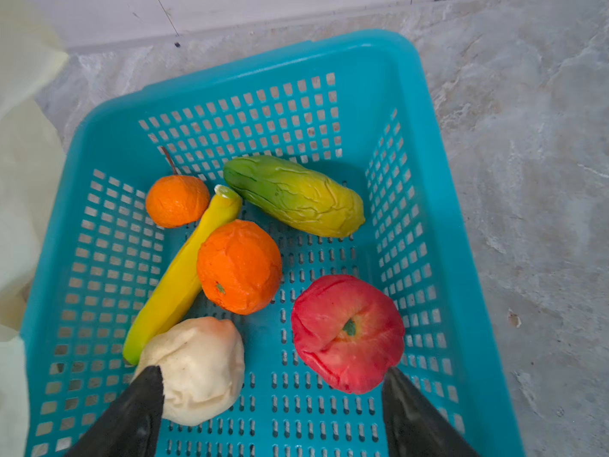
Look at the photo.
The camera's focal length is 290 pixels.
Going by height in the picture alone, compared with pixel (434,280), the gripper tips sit lower.
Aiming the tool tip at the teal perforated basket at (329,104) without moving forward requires 5 centimeters right and 6 centimeters up.
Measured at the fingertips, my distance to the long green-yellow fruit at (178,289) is 18 centimeters.
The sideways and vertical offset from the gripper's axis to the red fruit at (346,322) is 4 centimeters right and 4 centimeters down.
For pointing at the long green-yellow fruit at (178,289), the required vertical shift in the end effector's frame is down.
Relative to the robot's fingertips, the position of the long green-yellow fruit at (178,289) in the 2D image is higher.
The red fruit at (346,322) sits 17 centimeters from the camera.
